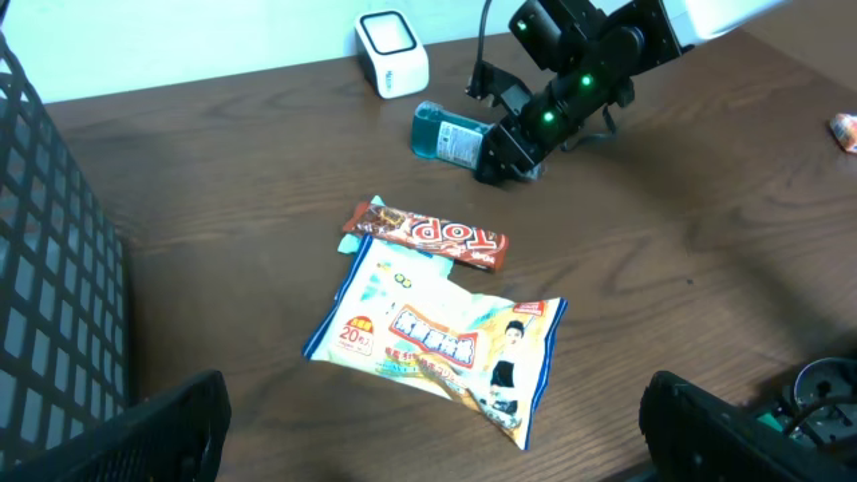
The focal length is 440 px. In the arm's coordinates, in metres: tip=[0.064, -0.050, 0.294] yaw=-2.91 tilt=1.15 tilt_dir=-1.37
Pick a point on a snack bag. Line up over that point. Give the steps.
Snack bag: pixel (459, 343)
Spot straight below the gripper: below the picture
Error right in the picture ≈ 0.043 m
Error up in the picture ≈ 0.149 m
Picture right, in the arm's axes = (cos(yaw), sin(yaw)) = (cos(-2.91), sin(-2.91)) = (-0.973, -0.230)
Picture up, in the arm's axes = (-sin(yaw), cos(yaw)) = (0.230, -0.973)
Move = error right × picture right + error up × picture up = 0.043 × (-0.973, -0.230) + 0.149 × (0.230, -0.973) = (-0.008, -0.155) m
New position = tip + move = (0.064, -0.050) + (-0.008, -0.155) = (0.056, -0.205) m
Distance to move = √((-0.008)² + (-0.155)²) = 0.155 m
Lined up before moving (within 0.02 m)? 0.155 ≥ 0.02, so no
